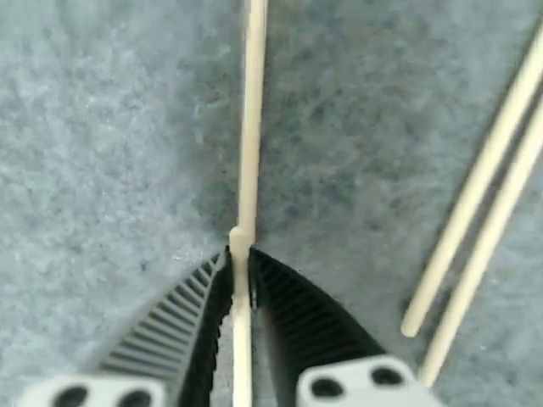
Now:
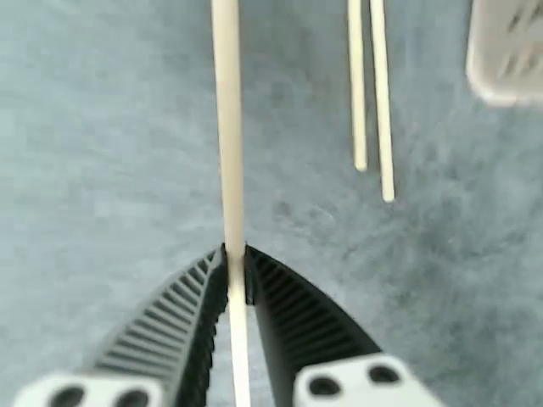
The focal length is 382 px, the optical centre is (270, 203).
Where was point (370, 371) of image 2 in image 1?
on the gripper
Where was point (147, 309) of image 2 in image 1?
on the gripper
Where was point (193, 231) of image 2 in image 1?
[117, 305]
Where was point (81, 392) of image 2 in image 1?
on the gripper
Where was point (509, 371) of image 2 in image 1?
out of view
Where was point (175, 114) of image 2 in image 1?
[160, 124]
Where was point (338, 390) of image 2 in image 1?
on the gripper
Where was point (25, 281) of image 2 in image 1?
out of view
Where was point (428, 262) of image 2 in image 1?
out of view
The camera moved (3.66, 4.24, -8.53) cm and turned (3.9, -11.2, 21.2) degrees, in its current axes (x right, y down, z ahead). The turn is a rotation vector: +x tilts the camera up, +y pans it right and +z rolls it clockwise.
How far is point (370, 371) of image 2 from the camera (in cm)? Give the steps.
In image 1: it moves with the camera, so can't triangulate
Depth ≈ 7.5 cm
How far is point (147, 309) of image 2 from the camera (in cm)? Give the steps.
In image 1: it moves with the camera, so can't triangulate
Depth ≈ 9.5 cm
